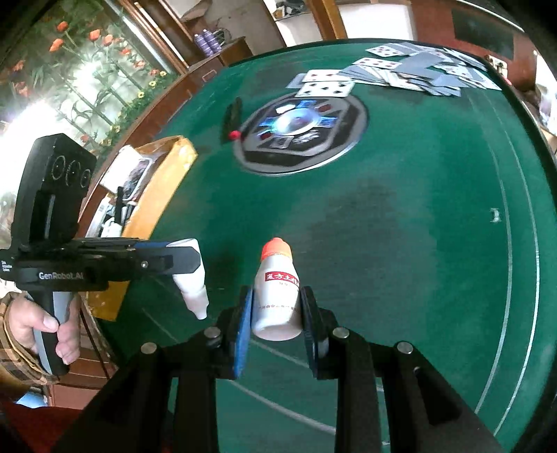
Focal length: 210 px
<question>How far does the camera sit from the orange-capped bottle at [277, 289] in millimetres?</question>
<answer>109</answer>
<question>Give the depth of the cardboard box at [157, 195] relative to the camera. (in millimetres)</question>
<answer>275</answer>
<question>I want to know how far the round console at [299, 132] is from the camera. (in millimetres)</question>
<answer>247</answer>
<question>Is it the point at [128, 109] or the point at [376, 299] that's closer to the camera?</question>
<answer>point at [376, 299]</answer>
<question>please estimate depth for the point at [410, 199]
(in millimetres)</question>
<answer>158</answer>
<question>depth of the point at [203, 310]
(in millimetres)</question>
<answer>155</answer>
